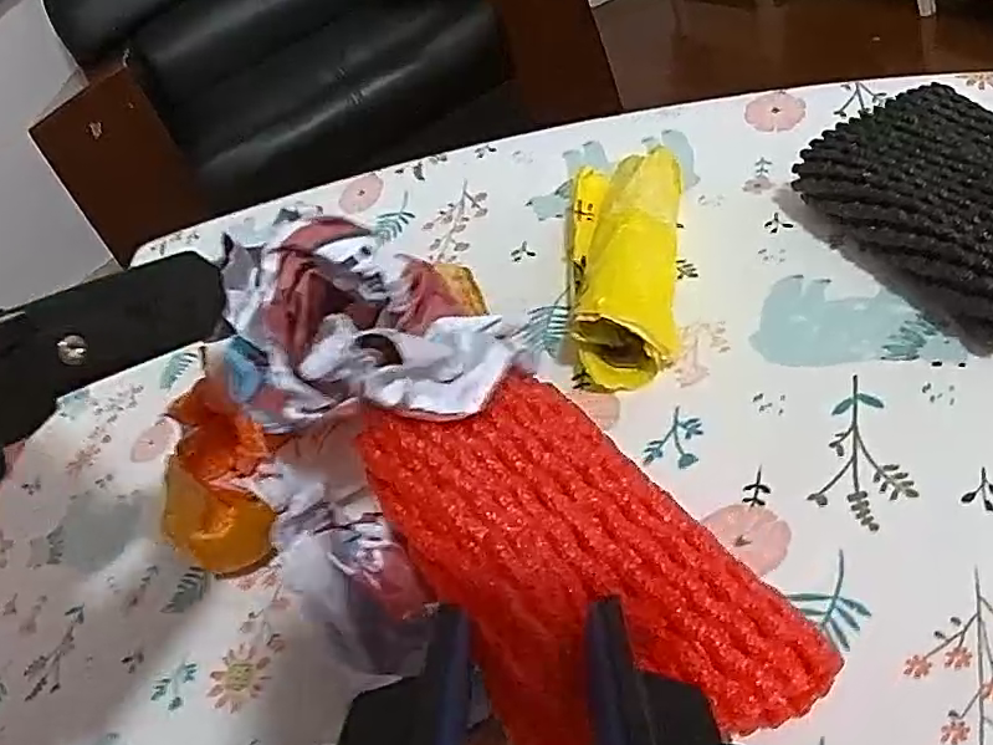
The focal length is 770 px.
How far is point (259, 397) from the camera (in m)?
0.16
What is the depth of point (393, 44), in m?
1.13
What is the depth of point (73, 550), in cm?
25.7
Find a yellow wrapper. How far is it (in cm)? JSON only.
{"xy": [622, 222], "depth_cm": 21.8}
